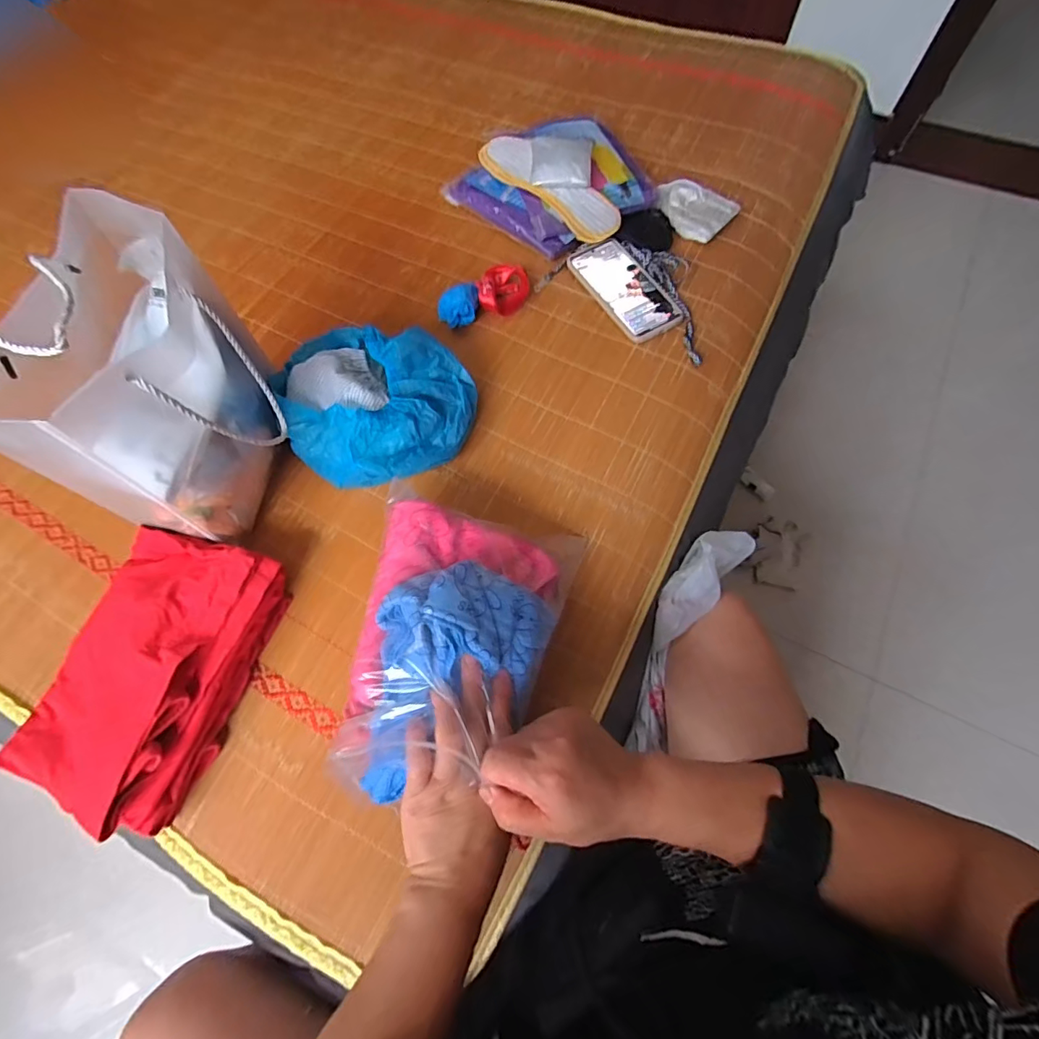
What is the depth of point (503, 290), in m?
0.63
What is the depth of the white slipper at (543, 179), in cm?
68.6
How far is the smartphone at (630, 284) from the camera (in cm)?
65.3
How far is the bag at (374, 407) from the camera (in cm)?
54.5
